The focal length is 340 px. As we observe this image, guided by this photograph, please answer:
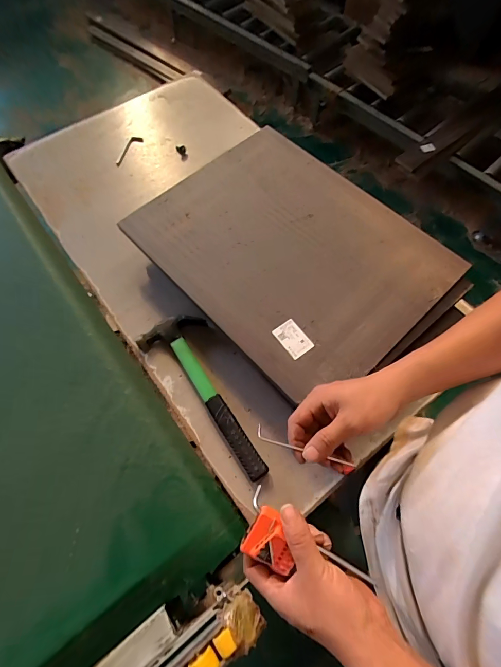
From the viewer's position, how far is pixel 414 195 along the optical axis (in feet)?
5.476

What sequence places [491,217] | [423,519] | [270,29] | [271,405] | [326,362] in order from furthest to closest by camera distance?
[270,29]
[491,217]
[271,405]
[326,362]
[423,519]

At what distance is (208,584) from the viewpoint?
47.7 cm

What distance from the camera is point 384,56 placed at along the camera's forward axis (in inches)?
68.47

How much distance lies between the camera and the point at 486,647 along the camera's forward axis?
26.0cm

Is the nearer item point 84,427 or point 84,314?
point 84,427

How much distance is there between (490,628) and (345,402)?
203 mm

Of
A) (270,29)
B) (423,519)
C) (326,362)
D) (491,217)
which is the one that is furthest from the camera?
(270,29)

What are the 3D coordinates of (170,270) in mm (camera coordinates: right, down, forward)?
(-138, -109, 593)

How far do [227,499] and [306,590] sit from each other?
0.716 ft

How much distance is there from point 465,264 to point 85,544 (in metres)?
0.743

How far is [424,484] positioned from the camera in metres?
0.354

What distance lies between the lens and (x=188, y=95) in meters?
0.943

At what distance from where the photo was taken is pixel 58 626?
43.0cm

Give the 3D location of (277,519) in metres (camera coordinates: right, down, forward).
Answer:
(0.028, 0.195, 0.358)

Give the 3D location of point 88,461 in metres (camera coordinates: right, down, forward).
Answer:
(-0.250, 0.198, 0.528)

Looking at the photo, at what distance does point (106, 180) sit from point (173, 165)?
0.161 metres

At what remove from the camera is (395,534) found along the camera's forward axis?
16.37 inches

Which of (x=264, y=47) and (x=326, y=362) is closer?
(x=326, y=362)

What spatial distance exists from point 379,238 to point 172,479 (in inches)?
20.85

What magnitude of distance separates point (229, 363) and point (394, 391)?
1.061 ft

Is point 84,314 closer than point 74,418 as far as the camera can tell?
No

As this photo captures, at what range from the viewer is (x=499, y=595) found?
0.812 ft
